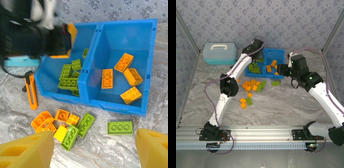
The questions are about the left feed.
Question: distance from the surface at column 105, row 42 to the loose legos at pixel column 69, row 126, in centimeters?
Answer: approx. 26.9 cm

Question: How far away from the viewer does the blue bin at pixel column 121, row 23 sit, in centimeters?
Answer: approx. 37.2 cm

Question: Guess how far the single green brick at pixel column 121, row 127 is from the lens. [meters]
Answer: approx. 0.346 m

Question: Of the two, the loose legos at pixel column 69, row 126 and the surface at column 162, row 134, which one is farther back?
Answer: the loose legos at pixel column 69, row 126

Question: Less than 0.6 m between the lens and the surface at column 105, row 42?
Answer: yep

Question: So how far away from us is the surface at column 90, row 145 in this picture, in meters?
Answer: approx. 0.364 m

